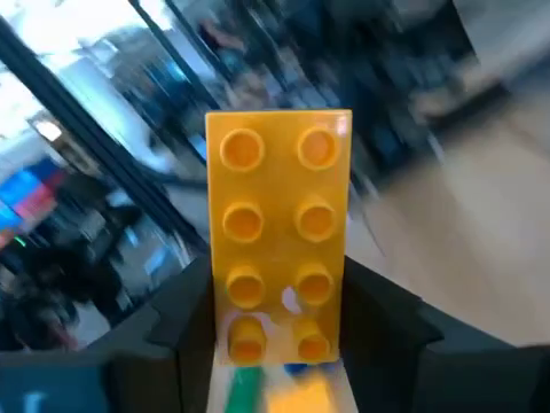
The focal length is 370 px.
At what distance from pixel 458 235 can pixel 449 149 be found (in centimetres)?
17.2

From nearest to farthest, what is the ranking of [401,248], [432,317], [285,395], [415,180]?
[432,317], [285,395], [401,248], [415,180]

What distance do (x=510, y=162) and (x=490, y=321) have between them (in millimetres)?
215

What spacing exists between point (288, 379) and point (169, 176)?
1.166 ft

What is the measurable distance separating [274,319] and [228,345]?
0.044 feet

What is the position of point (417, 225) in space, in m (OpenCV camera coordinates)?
(0.170, 0.023, 0.462)

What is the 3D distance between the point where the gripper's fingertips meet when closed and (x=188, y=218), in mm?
548

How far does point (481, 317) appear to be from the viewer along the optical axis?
0.330 m

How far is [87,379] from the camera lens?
32 millimetres

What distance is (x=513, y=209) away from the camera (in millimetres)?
398

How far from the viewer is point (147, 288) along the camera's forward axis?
0.759 meters

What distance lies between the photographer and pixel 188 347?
0.063 m

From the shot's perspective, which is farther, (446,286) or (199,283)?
(446,286)

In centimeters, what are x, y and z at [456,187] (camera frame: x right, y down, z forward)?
(22.1, -2.3, 47.2)

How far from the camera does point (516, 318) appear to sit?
1.030 ft

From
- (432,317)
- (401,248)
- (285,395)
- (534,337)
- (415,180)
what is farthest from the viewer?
(415,180)

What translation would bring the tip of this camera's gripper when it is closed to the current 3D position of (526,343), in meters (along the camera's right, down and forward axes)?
(0.188, 0.086, 0.186)

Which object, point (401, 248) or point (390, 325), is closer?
point (390, 325)

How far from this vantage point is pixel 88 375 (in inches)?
1.26

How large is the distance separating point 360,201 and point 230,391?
1.061 feet

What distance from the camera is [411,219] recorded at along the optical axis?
1.560 ft

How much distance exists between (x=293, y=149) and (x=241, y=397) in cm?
37.8

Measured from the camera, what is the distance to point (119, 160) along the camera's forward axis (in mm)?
566

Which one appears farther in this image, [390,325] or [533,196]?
[533,196]

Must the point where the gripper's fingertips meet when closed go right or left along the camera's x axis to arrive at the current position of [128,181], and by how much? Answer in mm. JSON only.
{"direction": "left", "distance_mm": 238}

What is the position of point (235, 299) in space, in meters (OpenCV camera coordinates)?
(-0.009, 0.022, 0.087)

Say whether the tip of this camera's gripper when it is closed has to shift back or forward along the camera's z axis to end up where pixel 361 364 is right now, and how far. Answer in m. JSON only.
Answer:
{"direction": "back", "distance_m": 0.027}
